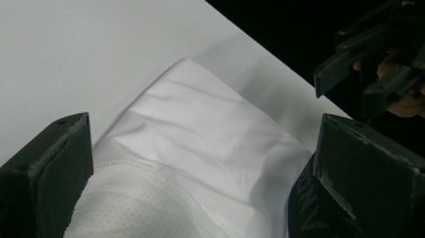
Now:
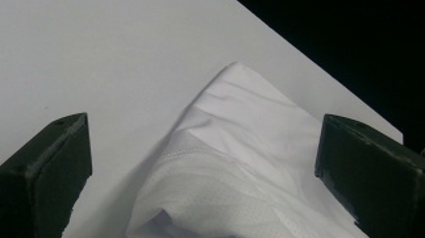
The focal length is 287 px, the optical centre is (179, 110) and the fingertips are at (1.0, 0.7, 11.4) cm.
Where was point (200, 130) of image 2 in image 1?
[129, 137]
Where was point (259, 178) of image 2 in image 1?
[198, 183]
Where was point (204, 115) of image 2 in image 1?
[139, 118]
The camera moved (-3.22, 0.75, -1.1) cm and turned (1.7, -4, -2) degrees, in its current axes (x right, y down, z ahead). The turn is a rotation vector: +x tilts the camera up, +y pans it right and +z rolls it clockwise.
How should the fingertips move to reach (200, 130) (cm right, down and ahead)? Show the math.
Match in image 1: (129, 137)
Lens distortion: small
With the camera's turn undone = (129, 137) rotated by (-1.7, 4, 2) degrees = (148, 144)
Shift in x = 148 - 200 = -52 px
Pixels from centre = 148 - 179 = -31 px
Depth = (focal length * move right - pixels from centre * move ahead) / shift = (287 * (-3.22) - (-31) * (-1.1)) / (-52) = (-924.14 - 34.1) / (-52) = -958.24 / (-52) = 18.4 cm
Right of the camera = (x - centre x) * depth / focal length = (200 - 179) * 18.4 / 287 = 1.3 cm
Down from the camera = (y - centre y) * depth / focal length = (130 - 110) * 18.4 / 287 = 1.3 cm
From the fingertips = (right, down, depth) - fingertips = (1.3, 1.3, 18.4) - (1.0, 0.7, 11.4) = (0.3, 0.6, 7.0) cm
Between the fingers? no
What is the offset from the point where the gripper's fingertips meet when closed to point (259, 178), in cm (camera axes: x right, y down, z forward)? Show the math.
Match in image 1: (198, 183)
Lens distortion: small
With the camera's turn undone = (198, 183) rotated by (-1.7, 4, 2) degrees = (216, 194)
Shift in x = 216 - 259 = -43 px
Pixels from centre = 216 - 179 = 37 px
Depth = (focal length * move right - pixels from centre * move ahead) / shift = (287 * (-3.22) - 37 * (-1.1)) / (-43) = (-924.14 - (-40.7)) / (-43) = -883.44 / (-43) = 20.5 cm
Right of the camera = (x - centre x) * depth / focal length = (259 - 179) * 20.5 / 287 = 5.7 cm
Down from the camera = (y - centre y) * depth / focal length = (178 - 110) * 20.5 / 287 = 4.9 cm
From the fingertips = (right, down, depth) - fingertips = (5.7, 4.9, 20.5) - (1.0, 0.7, 11.4) = (4.7, 4.2, 9.1) cm
Between the fingers? no
